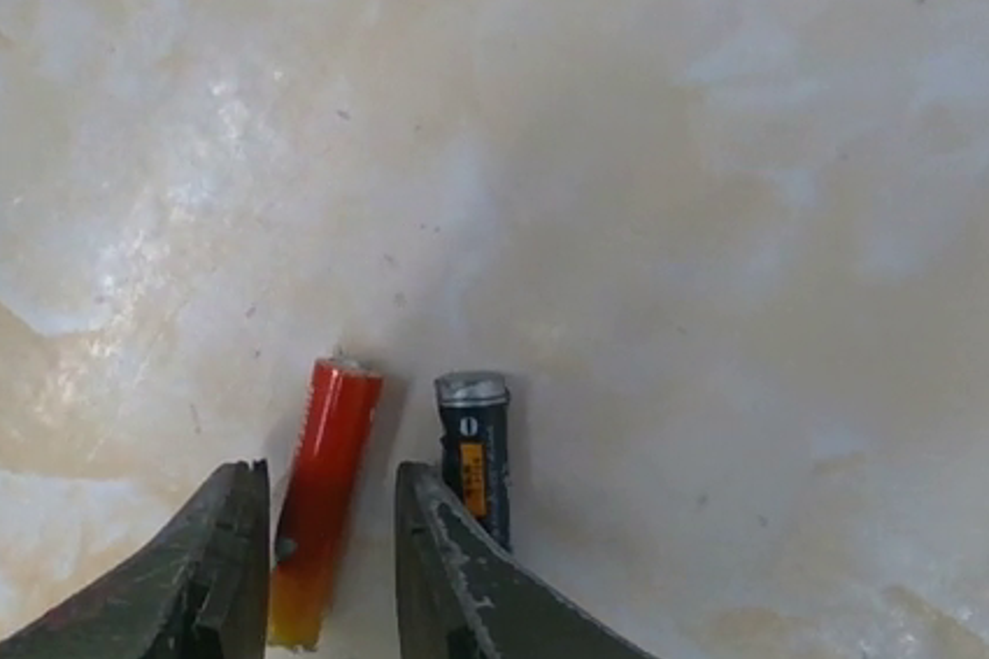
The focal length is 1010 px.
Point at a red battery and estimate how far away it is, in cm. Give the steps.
Location: (347, 385)
Edges: (286, 646), (351, 363)
Size in pixels = sqrt((351 - 286)^2 + (646 - 363)^2) = 290 px
Physical size ≈ 4.5 cm
Distance = focal length * physical size / size in pixels = 1010 * 4.5 / 290 = 15.7 cm
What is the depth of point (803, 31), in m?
0.134
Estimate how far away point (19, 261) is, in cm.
16.7
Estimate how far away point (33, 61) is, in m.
0.164
